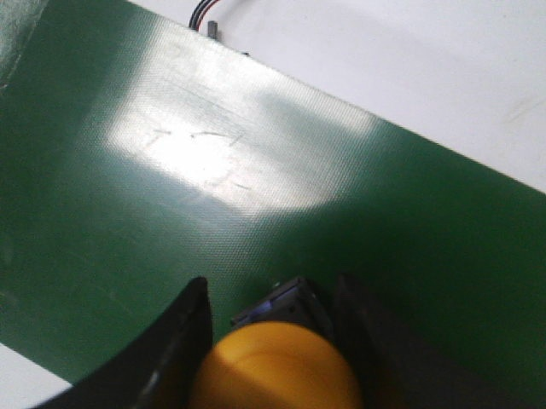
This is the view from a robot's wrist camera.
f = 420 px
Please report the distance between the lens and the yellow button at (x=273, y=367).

Around 85 mm.

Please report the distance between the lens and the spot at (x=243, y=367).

Around 86 mm.

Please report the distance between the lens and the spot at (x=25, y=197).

Around 172 mm.

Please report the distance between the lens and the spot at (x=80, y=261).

Around 168 mm.

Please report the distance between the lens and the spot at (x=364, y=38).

Around 240 mm.

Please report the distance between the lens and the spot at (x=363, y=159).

Around 163 mm.

